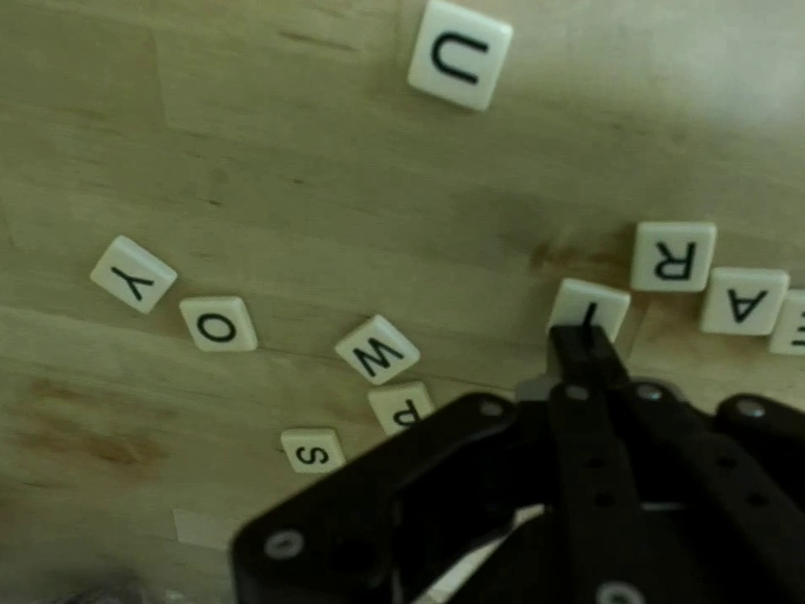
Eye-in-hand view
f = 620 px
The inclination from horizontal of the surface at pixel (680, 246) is 9 deg.
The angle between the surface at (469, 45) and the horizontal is 3 deg.
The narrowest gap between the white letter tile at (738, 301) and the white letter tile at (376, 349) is 7.9 cm.
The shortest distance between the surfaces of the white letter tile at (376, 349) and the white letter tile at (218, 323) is 2.5 cm.
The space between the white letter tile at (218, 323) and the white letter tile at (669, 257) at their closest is 10.9 cm.
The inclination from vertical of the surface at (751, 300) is 84 deg.
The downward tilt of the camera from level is 53 deg.
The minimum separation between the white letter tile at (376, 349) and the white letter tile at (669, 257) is 6.4 cm.
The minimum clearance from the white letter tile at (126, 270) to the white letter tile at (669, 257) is 12.7 cm.
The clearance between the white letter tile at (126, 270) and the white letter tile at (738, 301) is 14.6 cm.
